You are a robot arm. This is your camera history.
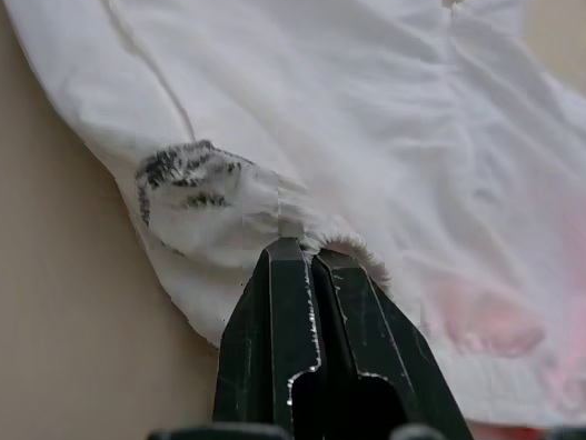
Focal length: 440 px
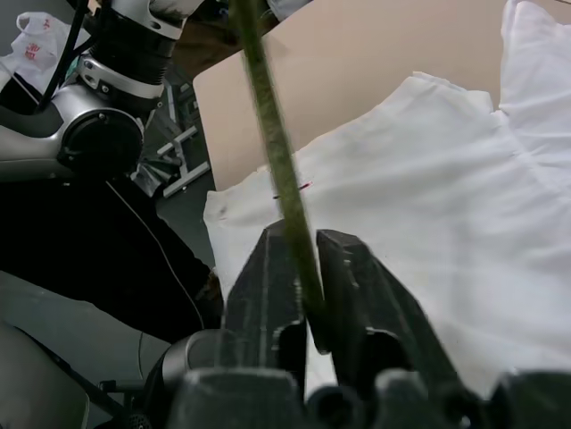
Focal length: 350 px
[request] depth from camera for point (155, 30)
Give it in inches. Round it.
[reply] It's 10 inches away.
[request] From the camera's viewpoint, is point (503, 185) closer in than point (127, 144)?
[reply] yes
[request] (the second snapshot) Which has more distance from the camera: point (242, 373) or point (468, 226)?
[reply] That would be point (468, 226).
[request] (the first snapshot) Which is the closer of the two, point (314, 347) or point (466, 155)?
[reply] That's point (314, 347).
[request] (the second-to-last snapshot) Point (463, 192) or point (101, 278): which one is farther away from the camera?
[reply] Probably point (463, 192).
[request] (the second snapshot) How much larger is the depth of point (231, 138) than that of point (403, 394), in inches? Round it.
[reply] Roughly 16 inches farther from the camera.
